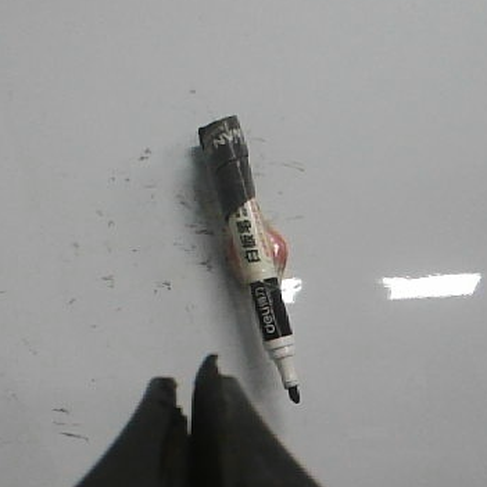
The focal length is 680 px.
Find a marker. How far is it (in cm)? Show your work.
Pixel: (258, 249)
Edges: (210, 123), (293, 345)
Size in pixels = √((293 - 210)² + (345 - 123)²) = 237 px
True size ≈ 11.3 cm
Distance = focal length · true size / size in pixels = 680 · 11.3 / 237 = 32.4 cm
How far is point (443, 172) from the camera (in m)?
0.349
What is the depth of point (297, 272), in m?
0.346
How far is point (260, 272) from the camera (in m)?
0.318
